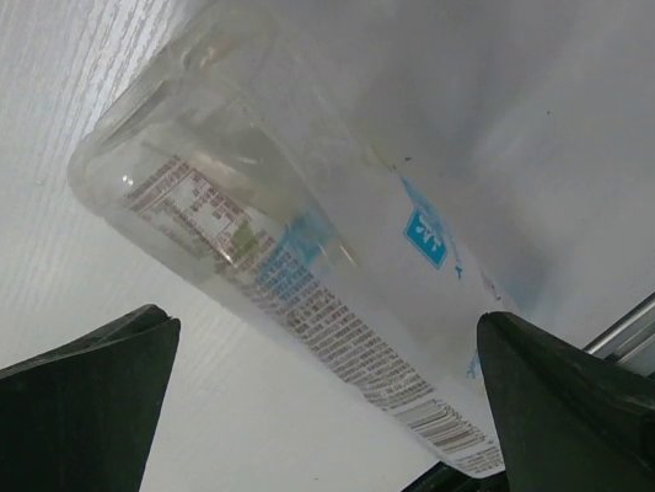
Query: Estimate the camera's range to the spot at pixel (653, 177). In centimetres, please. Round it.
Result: Maybe 19 centimetres.
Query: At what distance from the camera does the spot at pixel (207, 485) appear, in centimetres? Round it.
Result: Roughly 29 centimetres from the viewpoint.
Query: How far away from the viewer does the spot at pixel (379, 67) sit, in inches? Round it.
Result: I'd estimate 6 inches.
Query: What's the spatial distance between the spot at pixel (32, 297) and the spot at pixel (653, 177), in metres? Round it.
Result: About 0.24 metres.
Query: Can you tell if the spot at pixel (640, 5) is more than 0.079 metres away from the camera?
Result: Yep
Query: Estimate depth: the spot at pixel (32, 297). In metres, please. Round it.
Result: Depth: 0.21 metres.
